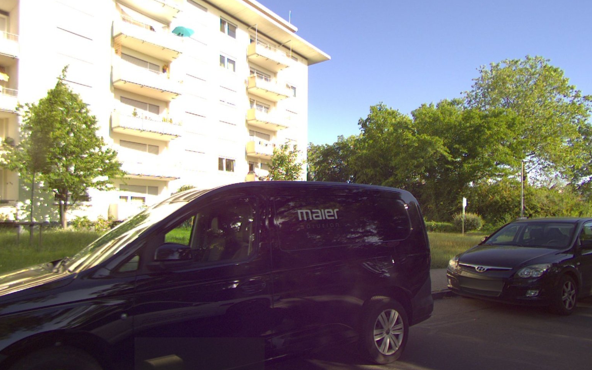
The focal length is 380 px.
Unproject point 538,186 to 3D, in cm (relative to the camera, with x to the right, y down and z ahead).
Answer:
(2040, 14, 3324)

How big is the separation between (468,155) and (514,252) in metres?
28.8

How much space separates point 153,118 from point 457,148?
24138 millimetres

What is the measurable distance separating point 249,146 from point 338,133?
1823 centimetres

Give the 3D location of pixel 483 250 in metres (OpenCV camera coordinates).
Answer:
(3.13, 1.05, 6.46)

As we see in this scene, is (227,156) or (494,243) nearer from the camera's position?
(494,243)

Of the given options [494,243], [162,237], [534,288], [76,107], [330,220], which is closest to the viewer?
[162,237]

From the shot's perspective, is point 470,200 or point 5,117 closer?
point 5,117

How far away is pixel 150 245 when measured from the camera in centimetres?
259

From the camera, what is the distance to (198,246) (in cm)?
431

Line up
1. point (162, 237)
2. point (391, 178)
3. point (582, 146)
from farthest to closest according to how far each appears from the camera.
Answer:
1. point (582, 146)
2. point (391, 178)
3. point (162, 237)

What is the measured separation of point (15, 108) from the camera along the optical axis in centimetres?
1931

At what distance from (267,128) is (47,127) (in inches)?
999

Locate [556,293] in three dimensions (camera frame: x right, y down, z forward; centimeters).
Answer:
(395, 160, 591)

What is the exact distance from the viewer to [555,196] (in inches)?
1170

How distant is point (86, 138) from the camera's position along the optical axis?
17.6m

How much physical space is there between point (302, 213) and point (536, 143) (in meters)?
38.4

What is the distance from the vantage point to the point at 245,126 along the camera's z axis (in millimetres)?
33638

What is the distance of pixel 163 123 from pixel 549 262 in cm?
2320

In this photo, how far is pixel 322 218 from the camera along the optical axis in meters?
3.53

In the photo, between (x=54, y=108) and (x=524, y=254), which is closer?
(x=524, y=254)

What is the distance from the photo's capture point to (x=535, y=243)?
255 inches

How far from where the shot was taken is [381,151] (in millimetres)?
42605
